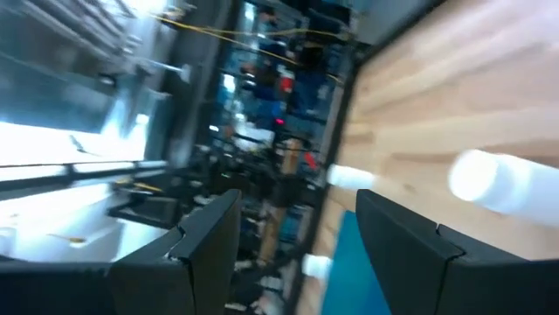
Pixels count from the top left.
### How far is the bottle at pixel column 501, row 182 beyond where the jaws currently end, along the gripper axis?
6.5cm

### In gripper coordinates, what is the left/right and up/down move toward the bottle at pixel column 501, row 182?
13.1cm to the right; 2.3cm down

